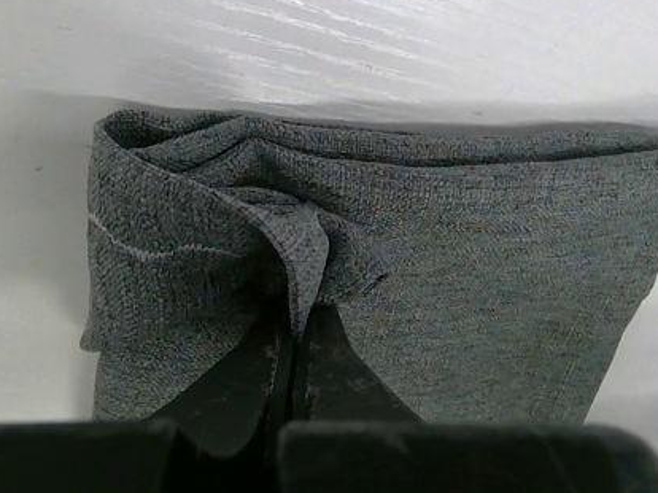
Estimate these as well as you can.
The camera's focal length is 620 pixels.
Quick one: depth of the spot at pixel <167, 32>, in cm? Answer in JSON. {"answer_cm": 12.7}
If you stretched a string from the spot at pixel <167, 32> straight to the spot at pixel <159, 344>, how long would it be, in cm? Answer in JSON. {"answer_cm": 7.0}
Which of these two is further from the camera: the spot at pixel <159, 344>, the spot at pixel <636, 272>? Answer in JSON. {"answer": "spot at pixel <636, 272>"}
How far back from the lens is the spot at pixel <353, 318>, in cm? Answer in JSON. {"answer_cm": 17.7}
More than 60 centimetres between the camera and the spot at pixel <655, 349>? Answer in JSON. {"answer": false}
